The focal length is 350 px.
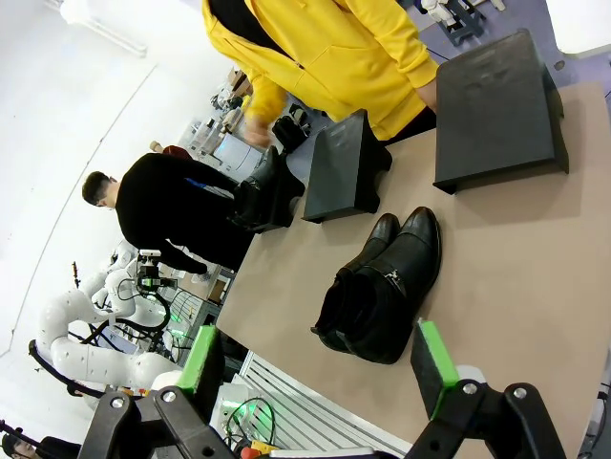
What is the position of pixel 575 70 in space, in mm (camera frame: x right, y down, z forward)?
(1384, -852, 1238)

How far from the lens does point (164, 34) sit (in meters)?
4.155

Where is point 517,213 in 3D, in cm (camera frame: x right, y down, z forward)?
(30.8, -3.3, 43.9)

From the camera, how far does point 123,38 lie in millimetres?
4141

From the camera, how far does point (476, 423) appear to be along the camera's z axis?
3.34 inches

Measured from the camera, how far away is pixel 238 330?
1042 mm

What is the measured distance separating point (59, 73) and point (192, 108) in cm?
227.0

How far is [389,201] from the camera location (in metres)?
0.722

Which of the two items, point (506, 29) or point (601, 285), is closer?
point (601, 285)

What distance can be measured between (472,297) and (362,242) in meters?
0.321

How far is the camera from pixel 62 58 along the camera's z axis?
375.6 cm

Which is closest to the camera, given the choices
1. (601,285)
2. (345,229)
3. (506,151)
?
(601,285)

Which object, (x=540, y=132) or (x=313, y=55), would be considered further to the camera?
(x=313, y=55)

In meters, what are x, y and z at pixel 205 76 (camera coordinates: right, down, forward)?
(-1.600, -2.538, 4.935)

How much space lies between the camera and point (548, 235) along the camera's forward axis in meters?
0.382

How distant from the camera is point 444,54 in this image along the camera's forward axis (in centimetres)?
221.7

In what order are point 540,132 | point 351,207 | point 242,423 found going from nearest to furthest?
point 540,132
point 351,207
point 242,423

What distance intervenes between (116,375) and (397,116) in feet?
3.541

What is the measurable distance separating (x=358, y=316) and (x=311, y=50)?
64.9cm

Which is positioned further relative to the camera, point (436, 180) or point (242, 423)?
point (242, 423)

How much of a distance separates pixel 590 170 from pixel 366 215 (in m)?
0.500

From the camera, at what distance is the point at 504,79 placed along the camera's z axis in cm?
43.9

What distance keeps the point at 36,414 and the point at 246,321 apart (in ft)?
16.286
